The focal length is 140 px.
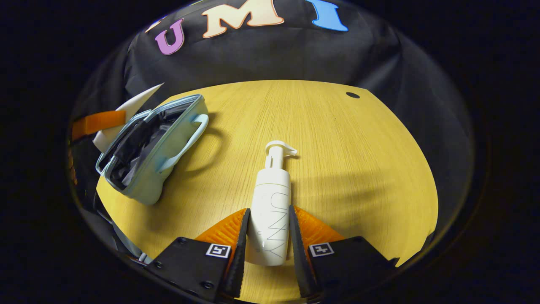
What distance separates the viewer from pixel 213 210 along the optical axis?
7.03 inches

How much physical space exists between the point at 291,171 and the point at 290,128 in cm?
12.2

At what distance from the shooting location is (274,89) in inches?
17.67

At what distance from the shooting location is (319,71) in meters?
0.476

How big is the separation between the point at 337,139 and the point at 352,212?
0.551 ft

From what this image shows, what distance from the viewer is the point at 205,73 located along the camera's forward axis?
507mm

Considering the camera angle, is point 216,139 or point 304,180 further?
point 216,139

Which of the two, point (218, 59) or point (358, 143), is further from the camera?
point (218, 59)

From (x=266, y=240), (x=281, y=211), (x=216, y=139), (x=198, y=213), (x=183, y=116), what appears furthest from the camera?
(x=216, y=139)

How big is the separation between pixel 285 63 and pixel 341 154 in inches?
20.75

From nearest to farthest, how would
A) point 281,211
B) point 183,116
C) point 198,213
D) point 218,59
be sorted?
point 281,211 < point 198,213 < point 183,116 < point 218,59

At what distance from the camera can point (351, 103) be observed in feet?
1.181

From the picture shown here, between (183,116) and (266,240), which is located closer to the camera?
(266,240)

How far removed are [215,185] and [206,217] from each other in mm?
66

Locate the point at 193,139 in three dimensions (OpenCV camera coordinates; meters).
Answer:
(-0.131, -0.031, 0.201)

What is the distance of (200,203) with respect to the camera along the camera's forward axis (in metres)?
0.186

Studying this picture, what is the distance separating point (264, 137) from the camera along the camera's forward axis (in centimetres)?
27.5

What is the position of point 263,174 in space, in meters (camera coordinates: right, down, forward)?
(-0.008, 0.026, 0.162)

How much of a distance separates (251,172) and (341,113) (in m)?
0.298

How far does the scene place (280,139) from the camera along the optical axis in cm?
26.7

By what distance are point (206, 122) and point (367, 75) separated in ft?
2.427

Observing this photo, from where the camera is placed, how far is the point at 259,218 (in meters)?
0.122

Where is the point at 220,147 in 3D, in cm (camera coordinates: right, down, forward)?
(-10.4, -1.9, 26.7)
